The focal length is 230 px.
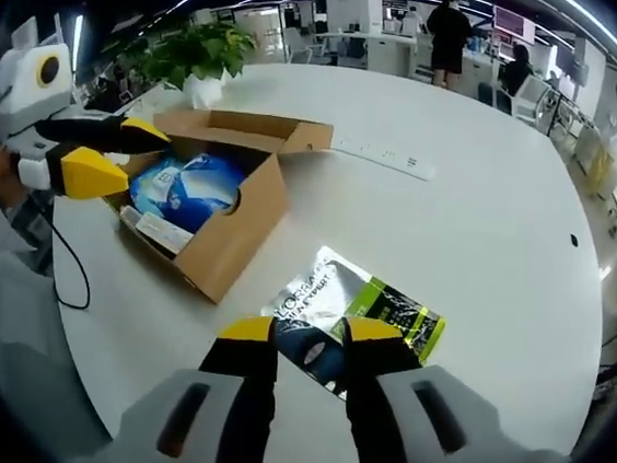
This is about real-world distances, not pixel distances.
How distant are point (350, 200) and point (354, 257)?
0.089m

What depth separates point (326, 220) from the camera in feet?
0.946

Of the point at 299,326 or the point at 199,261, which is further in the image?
the point at 299,326

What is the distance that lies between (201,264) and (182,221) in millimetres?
69

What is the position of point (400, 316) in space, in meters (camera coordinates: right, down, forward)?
(0.090, 0.085, 0.203)

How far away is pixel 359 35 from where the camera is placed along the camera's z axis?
2205 mm

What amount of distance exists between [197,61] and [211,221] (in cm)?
58.3

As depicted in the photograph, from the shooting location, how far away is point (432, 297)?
21.2cm

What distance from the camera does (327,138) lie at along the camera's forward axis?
13.17 inches

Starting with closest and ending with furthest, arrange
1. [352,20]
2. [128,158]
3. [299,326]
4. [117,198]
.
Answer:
1. [299,326]
2. [117,198]
3. [128,158]
4. [352,20]

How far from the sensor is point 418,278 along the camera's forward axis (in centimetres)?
22.8

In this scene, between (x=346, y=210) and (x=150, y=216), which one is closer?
(x=150, y=216)

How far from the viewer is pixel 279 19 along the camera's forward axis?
147.24 inches

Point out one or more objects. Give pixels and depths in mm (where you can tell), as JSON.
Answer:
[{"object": "open shoe box", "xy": [230, 215], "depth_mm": 202}, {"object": "blue soft pack", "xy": [185, 189], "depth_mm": 231}, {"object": "silver-green pouch", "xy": [356, 313]}, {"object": "white table", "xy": [481, 209], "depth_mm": 275}]

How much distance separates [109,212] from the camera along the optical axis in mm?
345

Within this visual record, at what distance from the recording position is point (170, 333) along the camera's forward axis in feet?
0.680

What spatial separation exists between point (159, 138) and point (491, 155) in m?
0.557

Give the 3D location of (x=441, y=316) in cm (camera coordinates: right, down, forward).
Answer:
(13.5, 9.0, 19.7)
